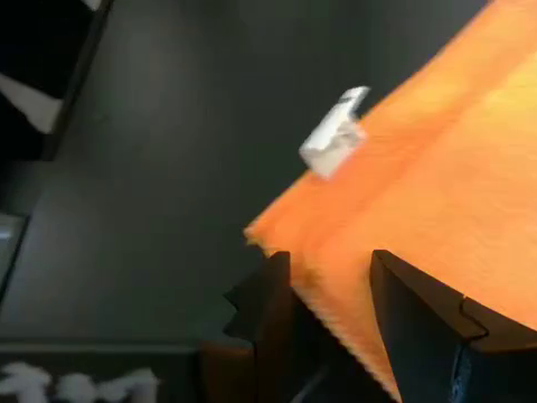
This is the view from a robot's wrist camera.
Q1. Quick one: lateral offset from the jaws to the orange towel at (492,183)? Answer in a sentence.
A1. The left-right offset of the orange towel at (492,183) with respect to the end effector is 5.0 cm right.

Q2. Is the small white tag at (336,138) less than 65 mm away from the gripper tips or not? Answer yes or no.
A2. yes

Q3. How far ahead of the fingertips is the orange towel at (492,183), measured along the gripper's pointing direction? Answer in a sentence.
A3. Looking down the gripper's axis, the fingertips are behind the orange towel at (492,183) by 1.1 cm.

